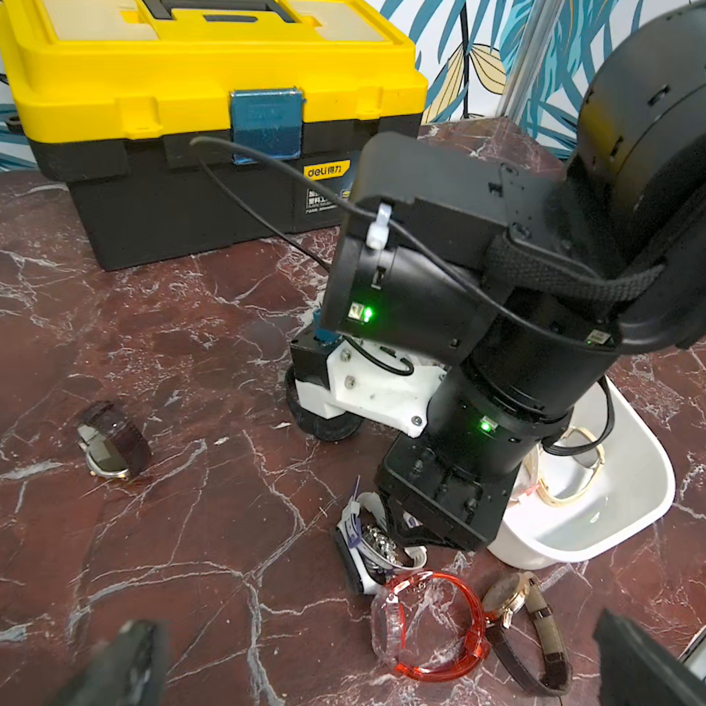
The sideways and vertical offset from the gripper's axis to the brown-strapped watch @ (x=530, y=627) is 11.0 cm to the right and 20.7 cm down.
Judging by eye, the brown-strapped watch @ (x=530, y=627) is 32.5 cm from the camera.
